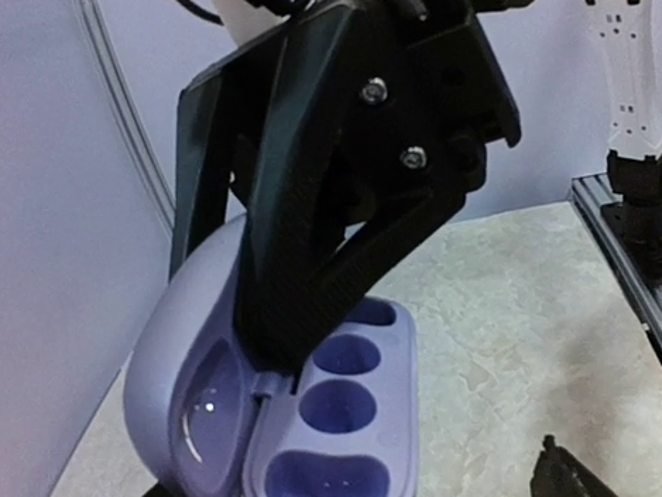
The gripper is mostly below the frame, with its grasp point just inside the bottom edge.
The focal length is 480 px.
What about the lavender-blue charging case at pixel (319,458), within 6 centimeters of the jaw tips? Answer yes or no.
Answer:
yes
